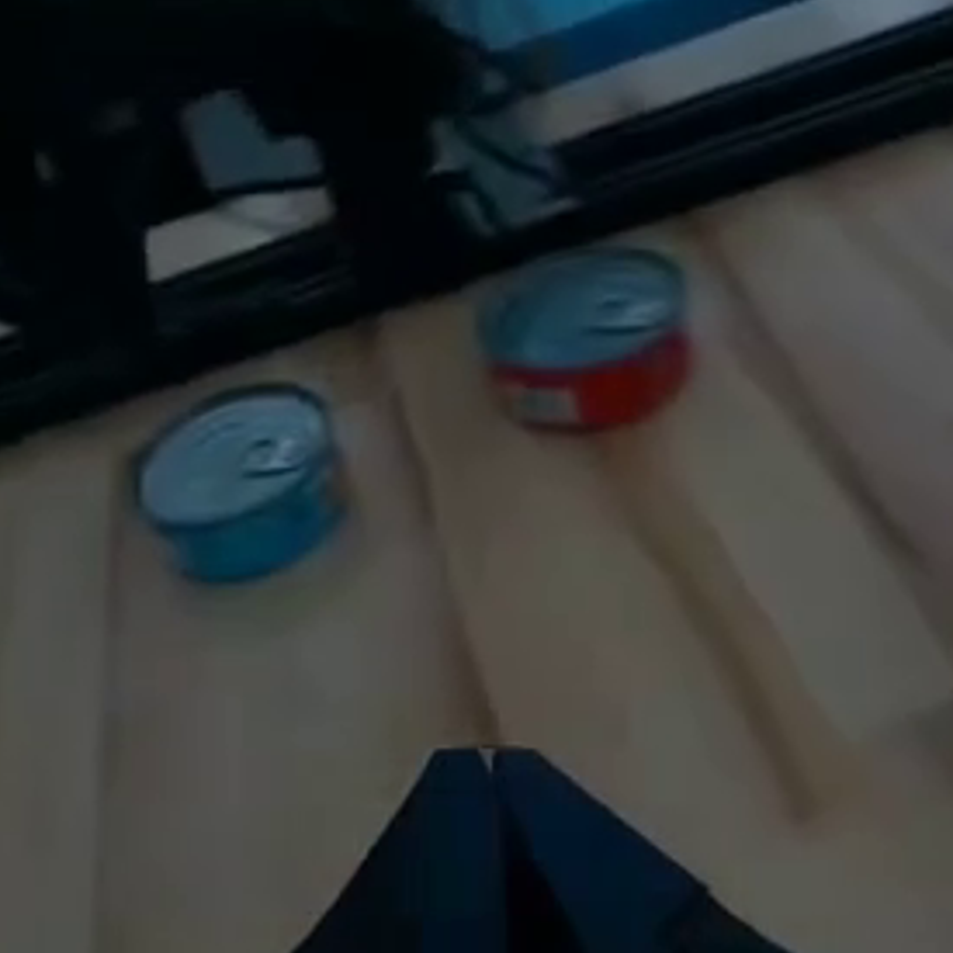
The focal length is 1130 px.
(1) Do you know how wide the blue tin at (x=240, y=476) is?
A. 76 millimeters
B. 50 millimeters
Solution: A
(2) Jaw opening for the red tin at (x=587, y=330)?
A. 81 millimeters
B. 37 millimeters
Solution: A
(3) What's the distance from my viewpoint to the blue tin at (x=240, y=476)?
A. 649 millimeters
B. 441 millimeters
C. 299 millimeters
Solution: B
